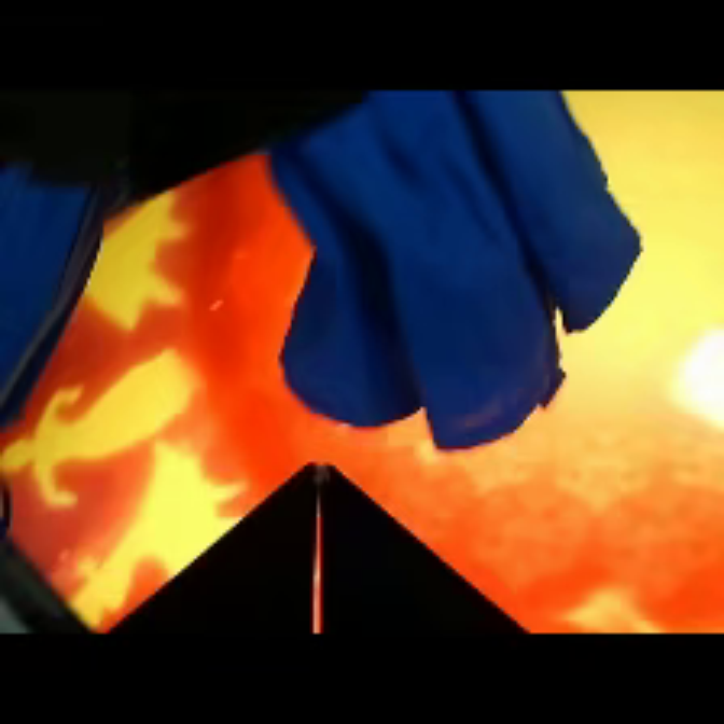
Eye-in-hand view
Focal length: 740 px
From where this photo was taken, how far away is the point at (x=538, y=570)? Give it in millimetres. 430 millimeters
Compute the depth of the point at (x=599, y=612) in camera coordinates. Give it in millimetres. 413 millimeters
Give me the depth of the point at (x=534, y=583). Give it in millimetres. 429 millimeters
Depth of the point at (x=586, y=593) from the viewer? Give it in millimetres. 418 millimeters
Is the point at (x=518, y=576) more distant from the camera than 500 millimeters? no
